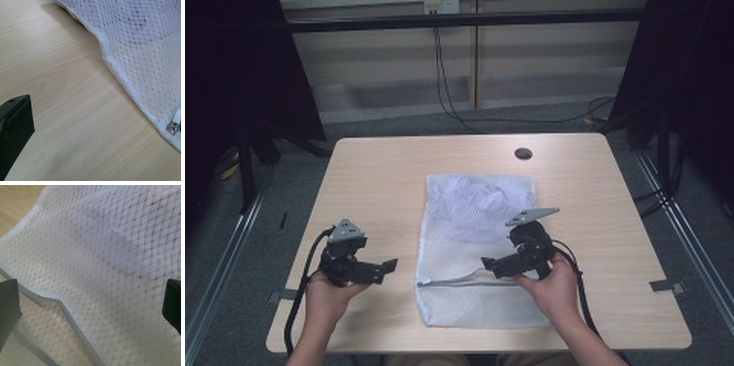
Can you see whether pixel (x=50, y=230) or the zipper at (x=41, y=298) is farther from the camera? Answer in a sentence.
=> For pixel (x=50, y=230) versus the zipper at (x=41, y=298), the deeper object is pixel (x=50, y=230).
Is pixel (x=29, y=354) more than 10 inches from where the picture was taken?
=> no
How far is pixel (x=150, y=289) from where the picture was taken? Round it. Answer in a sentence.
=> Pixel (x=150, y=289) is at a depth of 6 inches.
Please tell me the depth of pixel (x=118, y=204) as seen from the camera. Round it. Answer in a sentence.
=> Pixel (x=118, y=204) is at a depth of 7 inches.
